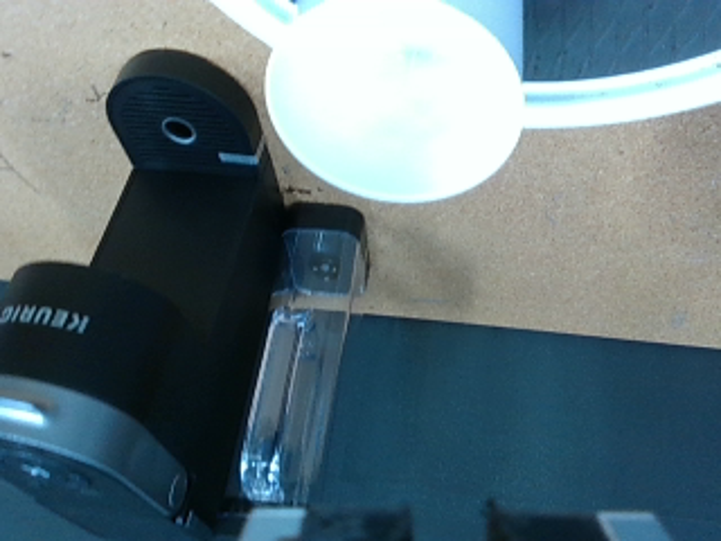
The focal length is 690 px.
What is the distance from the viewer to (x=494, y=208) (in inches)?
24.70

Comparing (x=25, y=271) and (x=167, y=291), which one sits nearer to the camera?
(x=25, y=271)

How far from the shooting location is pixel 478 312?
0.79 meters

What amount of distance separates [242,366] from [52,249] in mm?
379

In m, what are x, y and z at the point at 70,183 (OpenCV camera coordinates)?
(-0.308, -0.087, 0.709)

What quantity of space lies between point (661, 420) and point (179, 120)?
573 mm

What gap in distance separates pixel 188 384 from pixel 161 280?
0.10m

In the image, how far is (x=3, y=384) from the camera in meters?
0.38

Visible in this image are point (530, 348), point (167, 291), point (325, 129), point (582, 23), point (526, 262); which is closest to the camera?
point (325, 129)

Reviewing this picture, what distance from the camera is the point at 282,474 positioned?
49.8 centimetres

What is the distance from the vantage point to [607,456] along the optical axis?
727mm

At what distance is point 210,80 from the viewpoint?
20.85 inches

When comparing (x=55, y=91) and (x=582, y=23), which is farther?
(x=55, y=91)

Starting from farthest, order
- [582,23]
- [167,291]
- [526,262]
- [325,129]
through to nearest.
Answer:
1. [526,262]
2. [167,291]
3. [582,23]
4. [325,129]

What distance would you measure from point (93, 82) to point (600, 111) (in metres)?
0.46

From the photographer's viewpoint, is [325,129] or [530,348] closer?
[325,129]

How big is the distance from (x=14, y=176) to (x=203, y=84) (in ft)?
1.02

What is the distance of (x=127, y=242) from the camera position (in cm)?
57.0

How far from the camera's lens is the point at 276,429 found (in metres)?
0.50

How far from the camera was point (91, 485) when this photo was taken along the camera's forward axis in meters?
0.43

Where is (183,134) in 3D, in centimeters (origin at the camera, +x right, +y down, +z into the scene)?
(-15.6, -11.2, 57.1)

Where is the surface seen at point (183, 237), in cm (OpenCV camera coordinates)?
(-15.5, -2.6, 56.9)

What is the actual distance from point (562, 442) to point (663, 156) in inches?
13.30
